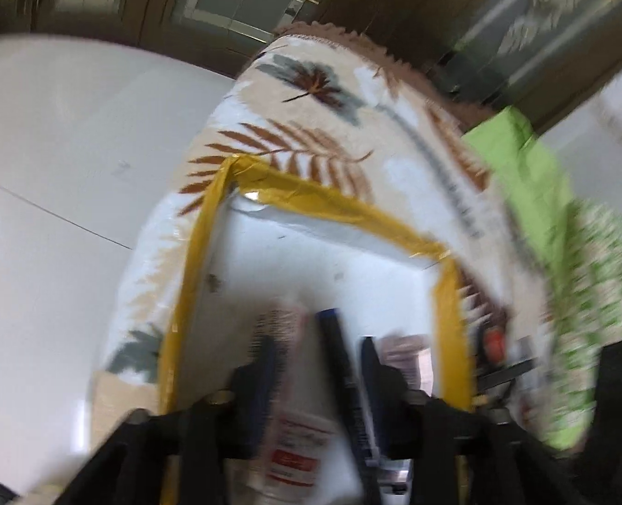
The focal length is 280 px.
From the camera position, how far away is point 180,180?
184mm

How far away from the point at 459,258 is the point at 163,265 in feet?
0.948

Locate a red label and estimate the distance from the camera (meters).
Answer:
(289, 458), 0.107 meters

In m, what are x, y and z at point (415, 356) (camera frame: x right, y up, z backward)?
(0.081, -0.080, -0.199)

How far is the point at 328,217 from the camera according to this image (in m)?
0.175

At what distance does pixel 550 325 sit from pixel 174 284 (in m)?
0.575

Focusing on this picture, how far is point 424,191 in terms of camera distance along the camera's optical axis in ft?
1.010

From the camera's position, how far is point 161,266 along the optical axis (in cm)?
15.1

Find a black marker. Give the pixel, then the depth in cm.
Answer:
[348,400], 14.9 cm

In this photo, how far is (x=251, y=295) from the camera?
0.512 feet

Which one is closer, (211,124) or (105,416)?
(105,416)

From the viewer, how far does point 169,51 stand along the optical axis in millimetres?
830

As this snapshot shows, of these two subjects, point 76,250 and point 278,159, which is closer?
point 278,159

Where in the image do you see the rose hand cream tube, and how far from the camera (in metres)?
(284, 326), 0.159 metres

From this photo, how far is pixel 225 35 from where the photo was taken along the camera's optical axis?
0.795 m

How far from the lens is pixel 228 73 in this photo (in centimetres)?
93.7

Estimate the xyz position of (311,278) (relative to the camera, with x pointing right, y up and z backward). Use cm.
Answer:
(0.0, -1.7, -18.2)

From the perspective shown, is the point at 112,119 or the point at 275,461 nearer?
the point at 275,461

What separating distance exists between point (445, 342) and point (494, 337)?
4.79 inches

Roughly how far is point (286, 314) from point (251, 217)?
6.3 centimetres
